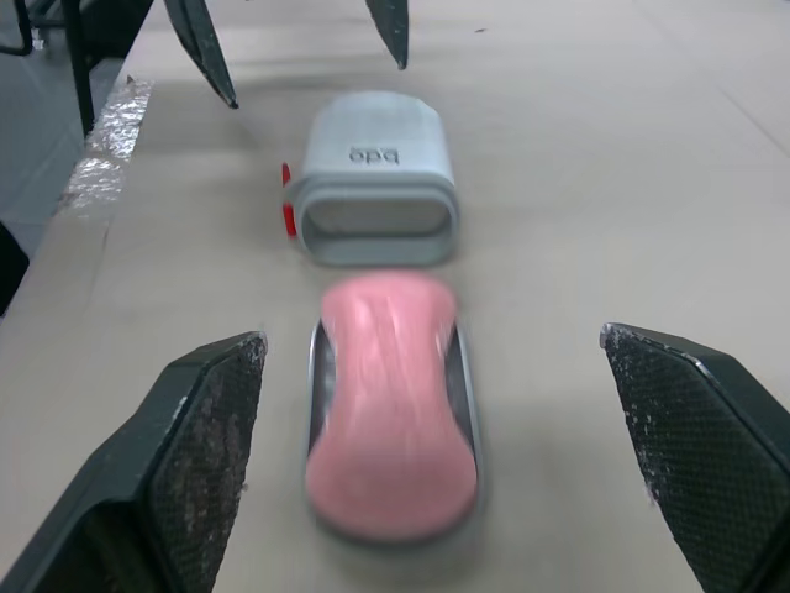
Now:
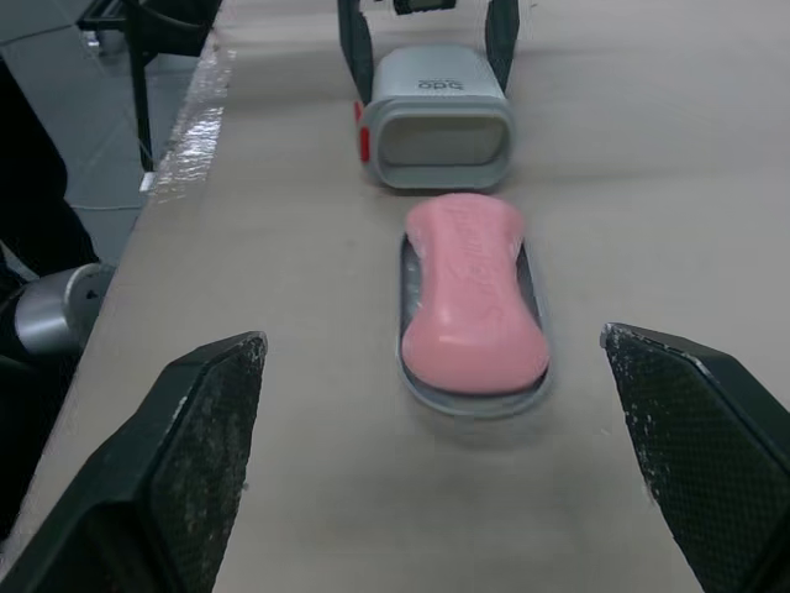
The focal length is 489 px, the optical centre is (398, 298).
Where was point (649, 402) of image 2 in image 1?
on the gripper
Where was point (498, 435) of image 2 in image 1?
[419, 578]
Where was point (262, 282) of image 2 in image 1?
[155, 375]
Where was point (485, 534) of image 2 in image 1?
out of view
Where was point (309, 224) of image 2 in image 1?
[217, 297]
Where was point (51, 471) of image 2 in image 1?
out of view
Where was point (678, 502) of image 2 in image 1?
on the gripper
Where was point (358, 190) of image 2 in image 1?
[277, 254]
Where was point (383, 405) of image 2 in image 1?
[285, 542]
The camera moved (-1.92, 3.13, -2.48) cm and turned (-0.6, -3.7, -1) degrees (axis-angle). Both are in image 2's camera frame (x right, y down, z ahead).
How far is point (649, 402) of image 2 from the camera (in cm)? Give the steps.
Match in image 1: it moves with the camera, so can't triangulate
Depth by eye ≈ 8.5 cm
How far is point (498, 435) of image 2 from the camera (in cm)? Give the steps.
Match in image 1: (419, 578)
Lens distortion: small
With the camera's turn undone = (419, 578) rotated by (0.6, 3.7, 1) degrees = (446, 573)
Parallax in y = 573 − 435 = 138 px
Pixels from centre = 573 − 298 = 275 px
Depth = (focal length × move down − pixels from centre × move ahead) ÷ parallax = (489 × 3.13 − 275 × (-2.48)) ÷ 138 = (1530.57 − (-682)) ÷ 138 = 2212.57 ÷ 138 = 16.0 cm
